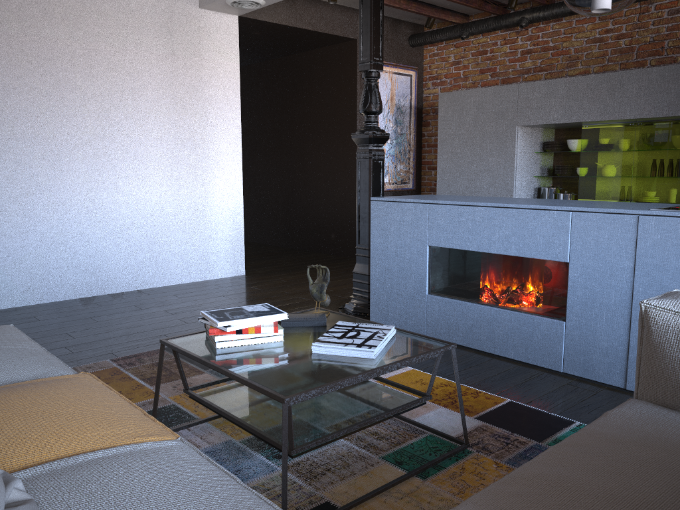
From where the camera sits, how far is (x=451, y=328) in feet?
11.3

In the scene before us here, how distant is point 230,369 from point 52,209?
336 centimetres

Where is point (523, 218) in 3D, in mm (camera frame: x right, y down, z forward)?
(941, -205, 3018)

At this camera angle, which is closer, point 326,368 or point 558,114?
point 326,368

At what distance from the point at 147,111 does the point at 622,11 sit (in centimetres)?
435

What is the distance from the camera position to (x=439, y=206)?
3413mm

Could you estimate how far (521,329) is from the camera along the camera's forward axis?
309cm

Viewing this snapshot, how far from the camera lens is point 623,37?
5.41m

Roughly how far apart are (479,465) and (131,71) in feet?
13.7

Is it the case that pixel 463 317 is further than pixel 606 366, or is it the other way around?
pixel 463 317

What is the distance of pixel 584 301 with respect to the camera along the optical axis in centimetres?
282

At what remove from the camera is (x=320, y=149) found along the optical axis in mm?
7043

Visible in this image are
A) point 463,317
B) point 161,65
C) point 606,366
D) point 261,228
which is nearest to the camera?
point 606,366

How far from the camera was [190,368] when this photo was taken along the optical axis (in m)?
3.03

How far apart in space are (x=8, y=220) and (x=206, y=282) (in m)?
1.68

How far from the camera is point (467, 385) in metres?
2.81

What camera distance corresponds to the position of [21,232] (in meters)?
4.40

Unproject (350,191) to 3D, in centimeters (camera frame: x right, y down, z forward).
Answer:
(13, -77, 673)

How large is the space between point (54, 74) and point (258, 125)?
12.1 feet

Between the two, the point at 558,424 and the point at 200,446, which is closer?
the point at 200,446

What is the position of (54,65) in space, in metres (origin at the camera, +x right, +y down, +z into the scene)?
(-2.14, -1.45, 4.43)

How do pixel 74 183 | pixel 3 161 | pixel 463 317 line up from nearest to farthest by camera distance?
pixel 463 317 < pixel 3 161 < pixel 74 183

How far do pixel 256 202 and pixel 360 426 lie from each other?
6.54m
